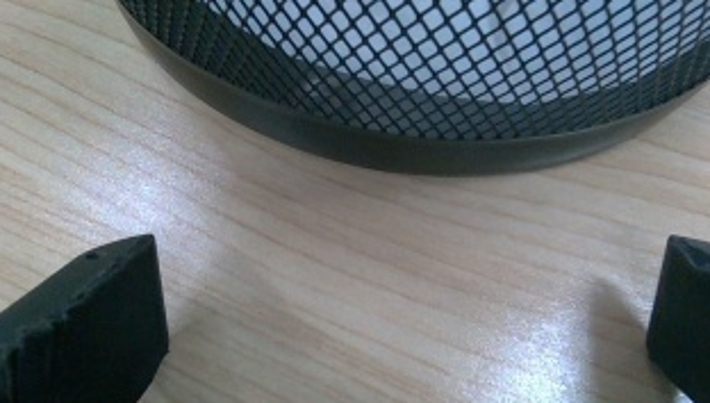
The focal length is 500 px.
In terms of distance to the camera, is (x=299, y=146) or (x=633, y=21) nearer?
(x=633, y=21)

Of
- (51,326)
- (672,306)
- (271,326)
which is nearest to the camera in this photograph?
(51,326)

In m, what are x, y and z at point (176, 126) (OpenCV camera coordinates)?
(-0.044, -0.018, 0.122)

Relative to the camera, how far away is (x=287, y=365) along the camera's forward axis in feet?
0.314

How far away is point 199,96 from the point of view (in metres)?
0.122

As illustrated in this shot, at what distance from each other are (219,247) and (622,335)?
86 millimetres

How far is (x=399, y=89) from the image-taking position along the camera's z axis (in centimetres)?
9.6

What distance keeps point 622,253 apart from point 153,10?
0.111 metres

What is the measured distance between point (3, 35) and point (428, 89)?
0.119m

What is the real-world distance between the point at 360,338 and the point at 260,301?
0.87 inches

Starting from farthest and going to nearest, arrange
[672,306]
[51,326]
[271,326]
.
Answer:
[271,326], [672,306], [51,326]

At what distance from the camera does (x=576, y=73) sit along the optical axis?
0.093m

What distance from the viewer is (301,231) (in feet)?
0.358

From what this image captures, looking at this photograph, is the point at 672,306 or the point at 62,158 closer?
the point at 672,306

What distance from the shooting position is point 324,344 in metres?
0.098

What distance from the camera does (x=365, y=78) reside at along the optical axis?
0.315ft

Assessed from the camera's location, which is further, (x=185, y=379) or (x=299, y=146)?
(x=299, y=146)

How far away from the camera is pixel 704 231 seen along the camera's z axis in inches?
4.26

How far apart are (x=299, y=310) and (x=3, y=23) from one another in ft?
0.387

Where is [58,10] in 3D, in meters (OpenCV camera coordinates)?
(-0.083, -0.053, 0.141)

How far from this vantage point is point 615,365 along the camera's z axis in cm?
9.5

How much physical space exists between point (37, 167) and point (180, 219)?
38 millimetres

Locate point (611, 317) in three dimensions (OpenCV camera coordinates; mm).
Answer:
(53, 24, 100)
